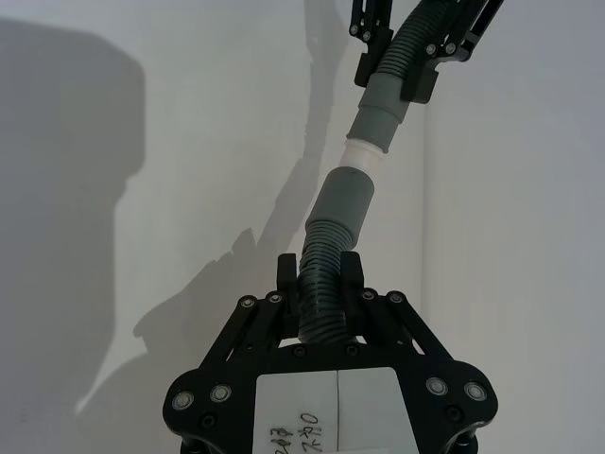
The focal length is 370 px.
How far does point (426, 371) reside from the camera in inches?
4.12

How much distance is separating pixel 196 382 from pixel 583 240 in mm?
530

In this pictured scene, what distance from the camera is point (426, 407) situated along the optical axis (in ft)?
0.314

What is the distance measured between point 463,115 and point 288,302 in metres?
0.490

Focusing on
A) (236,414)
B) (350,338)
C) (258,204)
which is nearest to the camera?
(236,414)

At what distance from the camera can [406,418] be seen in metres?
0.093

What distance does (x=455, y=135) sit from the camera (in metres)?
0.532

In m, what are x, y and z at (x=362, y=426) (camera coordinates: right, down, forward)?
(0.015, 0.050, 0.092)

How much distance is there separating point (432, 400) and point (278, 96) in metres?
0.213

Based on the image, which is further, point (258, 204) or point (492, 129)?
point (492, 129)

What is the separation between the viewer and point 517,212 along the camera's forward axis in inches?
19.18

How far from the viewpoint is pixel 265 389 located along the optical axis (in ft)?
0.334

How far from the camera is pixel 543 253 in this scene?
0.478 meters

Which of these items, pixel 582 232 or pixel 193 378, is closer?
pixel 193 378

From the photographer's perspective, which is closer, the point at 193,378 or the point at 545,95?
the point at 193,378

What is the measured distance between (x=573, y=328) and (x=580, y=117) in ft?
0.893

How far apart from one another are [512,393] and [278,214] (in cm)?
43.4

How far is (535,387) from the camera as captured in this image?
0.474m

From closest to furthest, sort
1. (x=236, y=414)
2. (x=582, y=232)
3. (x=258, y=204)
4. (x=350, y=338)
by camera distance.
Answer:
(x=236, y=414), (x=350, y=338), (x=258, y=204), (x=582, y=232)

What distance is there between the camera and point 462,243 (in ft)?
1.675

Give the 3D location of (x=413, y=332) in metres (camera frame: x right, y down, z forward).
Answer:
(0.039, 0.037, 0.131)

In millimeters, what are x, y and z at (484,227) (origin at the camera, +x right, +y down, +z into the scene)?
(244, 1, 500)

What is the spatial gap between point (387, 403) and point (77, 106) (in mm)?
163
